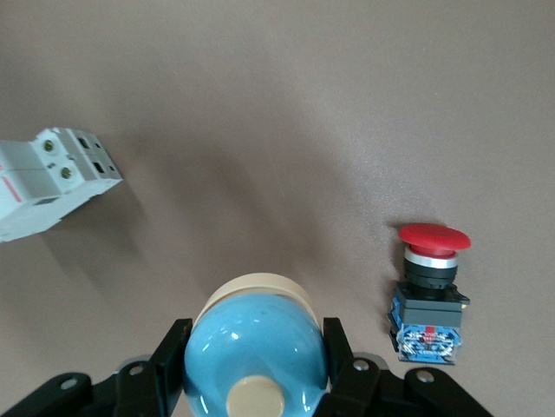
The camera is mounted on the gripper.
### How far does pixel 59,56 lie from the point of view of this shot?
0.219m.

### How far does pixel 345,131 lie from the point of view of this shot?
0.208m.

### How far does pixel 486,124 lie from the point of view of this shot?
0.199m.

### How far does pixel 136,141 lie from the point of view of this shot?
0.223m.

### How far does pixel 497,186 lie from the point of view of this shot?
0.203m.

